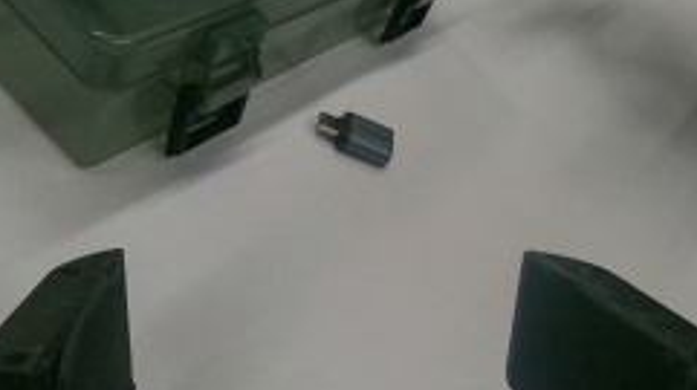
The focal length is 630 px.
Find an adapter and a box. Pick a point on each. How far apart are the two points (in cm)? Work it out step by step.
Adapter: pixel (354, 140), depth ≈ 20.8 cm
Box: pixel (137, 13), depth ≈ 14.3 cm
Difference across the image ≈ 6.1 cm
Depth difference = 20.8 - 14.3 = 6.5 cm
Straight-line distance = √(difference across the image² + depth difference²) = √(6.1² + 6.5²) = 8.9 cm
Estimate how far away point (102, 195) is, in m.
0.171
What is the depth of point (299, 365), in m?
0.166
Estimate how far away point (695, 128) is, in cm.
32.1
